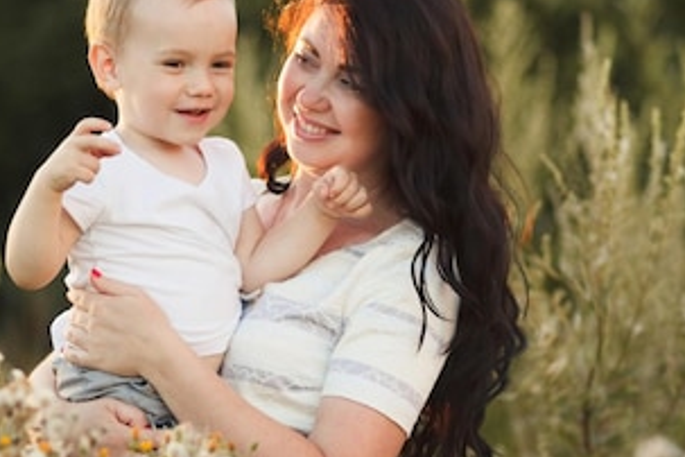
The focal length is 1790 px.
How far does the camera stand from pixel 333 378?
288 cm

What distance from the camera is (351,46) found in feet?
10.1

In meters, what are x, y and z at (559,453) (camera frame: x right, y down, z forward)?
(0.53, 0.55, 4.37)

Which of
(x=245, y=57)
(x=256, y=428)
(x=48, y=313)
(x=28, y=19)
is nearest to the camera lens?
(x=256, y=428)

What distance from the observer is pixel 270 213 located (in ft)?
10.7

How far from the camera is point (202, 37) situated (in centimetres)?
306

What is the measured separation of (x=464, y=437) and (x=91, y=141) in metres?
0.87

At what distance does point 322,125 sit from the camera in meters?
3.07

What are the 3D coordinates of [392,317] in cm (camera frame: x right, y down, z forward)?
(8, 14, 292)

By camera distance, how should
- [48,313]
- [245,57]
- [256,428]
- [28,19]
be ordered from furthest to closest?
[28,19] > [48,313] > [245,57] > [256,428]

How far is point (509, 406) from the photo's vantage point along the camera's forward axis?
468 cm

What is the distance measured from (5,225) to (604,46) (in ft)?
12.9

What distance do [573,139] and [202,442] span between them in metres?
2.23

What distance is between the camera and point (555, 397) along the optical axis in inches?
165

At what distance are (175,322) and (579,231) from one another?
1.52 m

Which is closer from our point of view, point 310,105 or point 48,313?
point 310,105

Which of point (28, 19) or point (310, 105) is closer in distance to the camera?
point (310, 105)

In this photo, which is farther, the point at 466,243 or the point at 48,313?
the point at 48,313

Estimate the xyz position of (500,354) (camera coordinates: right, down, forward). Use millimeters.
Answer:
(275, 218, 3127)

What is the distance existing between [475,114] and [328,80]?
27 centimetres

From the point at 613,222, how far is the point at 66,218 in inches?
60.7

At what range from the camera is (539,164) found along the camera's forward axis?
5.99m

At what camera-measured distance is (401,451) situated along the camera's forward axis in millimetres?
3210
